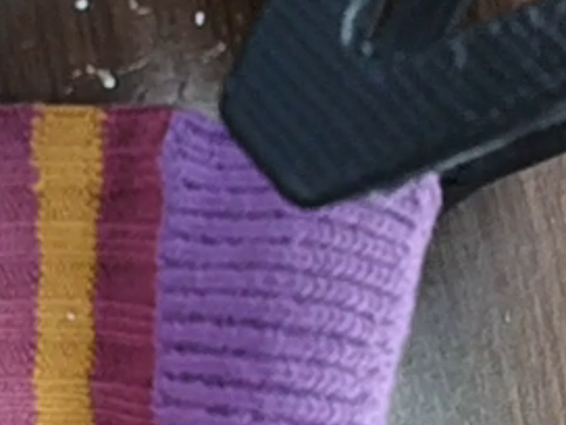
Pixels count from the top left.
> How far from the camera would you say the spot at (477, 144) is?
Estimated at 6.1 cm.
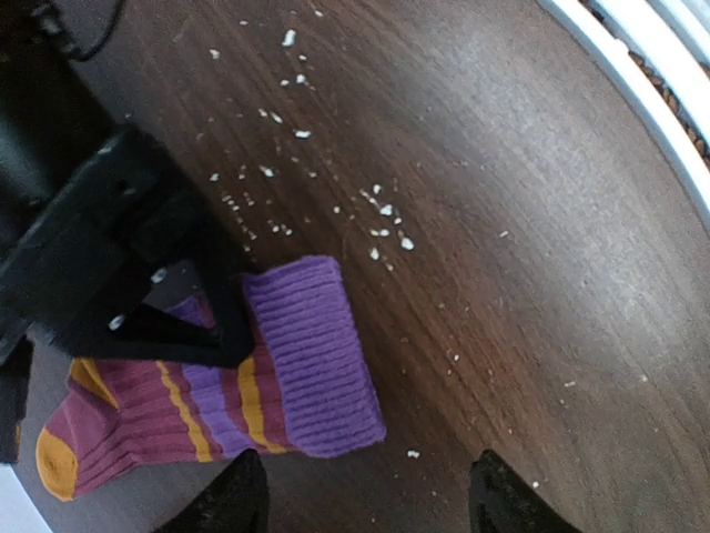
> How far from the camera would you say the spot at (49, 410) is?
Estimated at 23.0 cm.
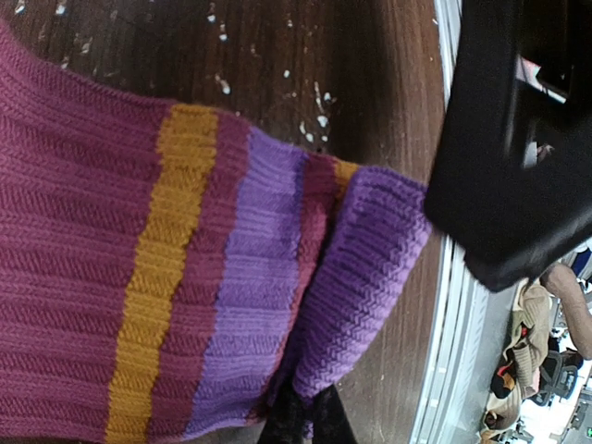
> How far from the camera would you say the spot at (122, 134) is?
Estimated at 5.1 cm.
